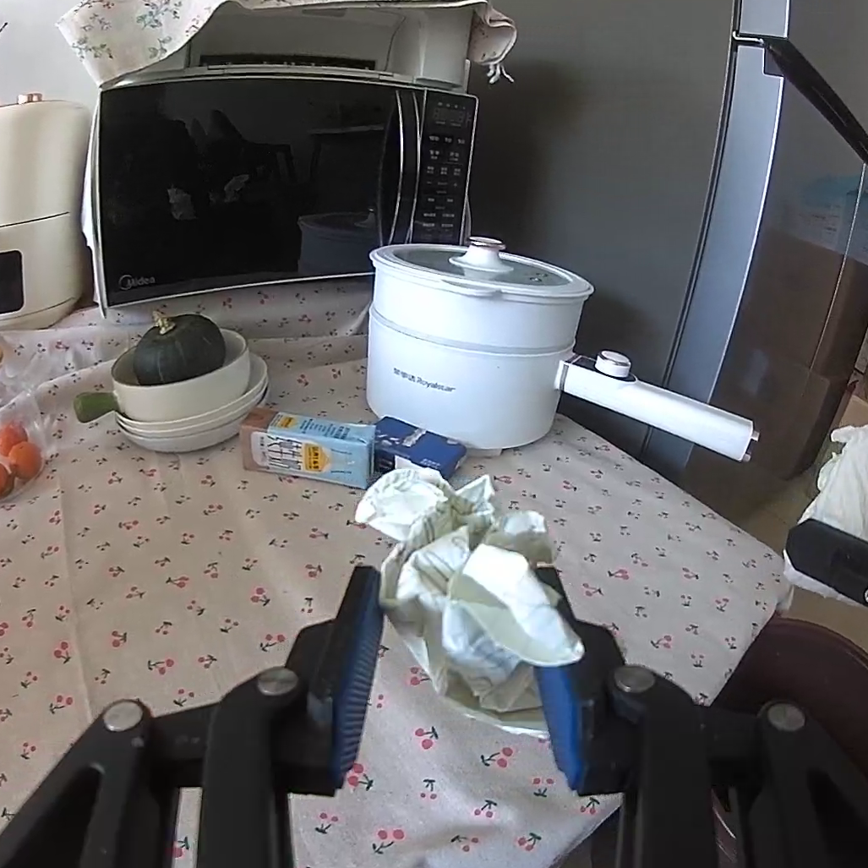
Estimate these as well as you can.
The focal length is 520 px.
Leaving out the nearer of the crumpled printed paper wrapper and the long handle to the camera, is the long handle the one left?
yes
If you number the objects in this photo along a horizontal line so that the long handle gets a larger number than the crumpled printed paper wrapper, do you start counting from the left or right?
left
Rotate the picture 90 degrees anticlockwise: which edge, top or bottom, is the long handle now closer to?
top
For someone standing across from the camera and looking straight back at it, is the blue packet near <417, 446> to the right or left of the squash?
left
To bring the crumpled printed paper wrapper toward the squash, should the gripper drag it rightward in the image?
no
